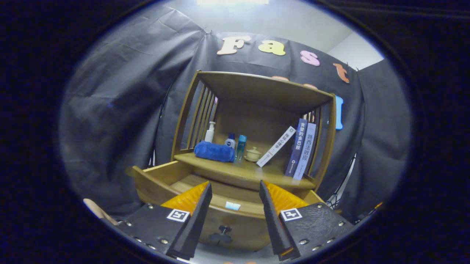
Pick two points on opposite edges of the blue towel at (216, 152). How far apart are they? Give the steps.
True size ≈ 17.2 cm
Edge pixels: (194, 147), (234, 156)
Size in the image = √((234 − 194)² + (156 − 147)²) = 41 px
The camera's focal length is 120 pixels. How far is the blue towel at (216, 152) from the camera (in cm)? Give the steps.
Distance from the camera = focal length × true size ÷ size in the image = 120 × 17.2 ÷ 41 = 50.3 cm
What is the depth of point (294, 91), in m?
0.40
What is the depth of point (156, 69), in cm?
51.6
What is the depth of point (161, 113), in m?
0.69
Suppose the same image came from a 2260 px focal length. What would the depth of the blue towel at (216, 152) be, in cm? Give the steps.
Distance from the camera = focal length × true size ÷ size in the image = 2260 × 17.2 ÷ 41 = 948.1 cm
